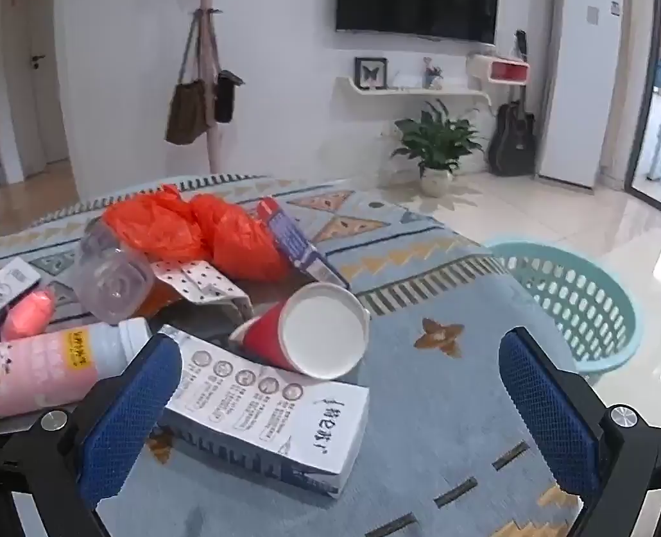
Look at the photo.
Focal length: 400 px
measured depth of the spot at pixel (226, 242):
27.8 cm
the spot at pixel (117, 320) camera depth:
23.3 cm
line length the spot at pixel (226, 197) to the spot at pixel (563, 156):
268.4 cm
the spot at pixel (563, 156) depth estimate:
235.4 cm
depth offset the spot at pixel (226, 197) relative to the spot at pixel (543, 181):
-206.9 cm
